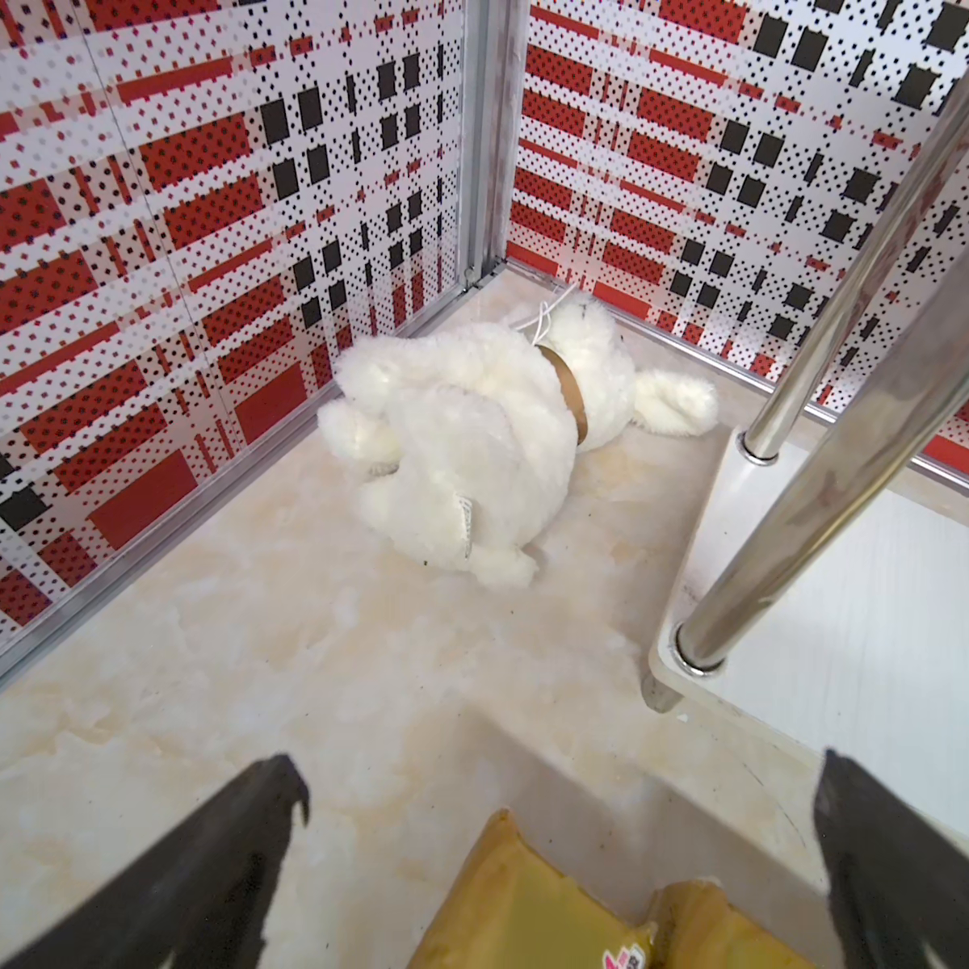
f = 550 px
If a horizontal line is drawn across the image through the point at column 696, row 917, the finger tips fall above it.
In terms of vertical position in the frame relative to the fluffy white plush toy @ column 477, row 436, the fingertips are further down.
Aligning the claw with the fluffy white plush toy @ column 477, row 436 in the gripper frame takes 3.7 cm to the left and 2.6 cm down.
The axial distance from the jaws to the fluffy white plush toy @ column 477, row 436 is 21.0 cm.
